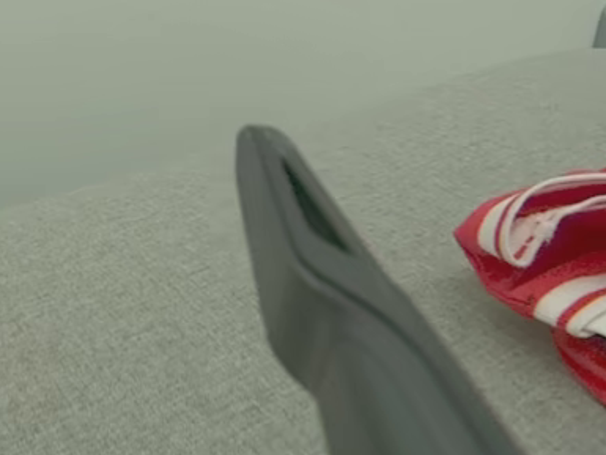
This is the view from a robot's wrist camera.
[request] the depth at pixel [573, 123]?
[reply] Around 478 millimeters.
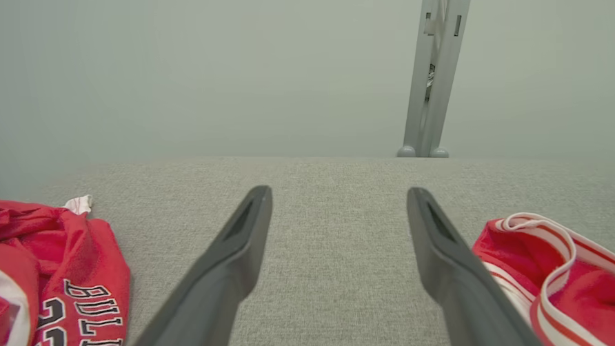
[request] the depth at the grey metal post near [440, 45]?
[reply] Around 600 millimeters.
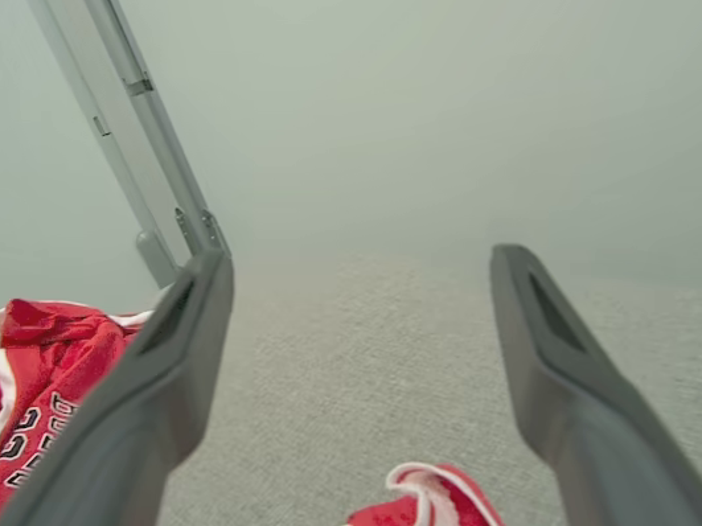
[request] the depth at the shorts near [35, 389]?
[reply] Around 399 millimeters.
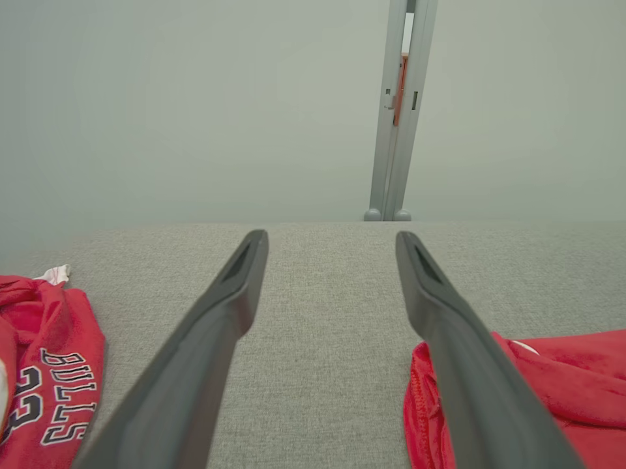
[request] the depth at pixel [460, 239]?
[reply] Around 386 millimeters.
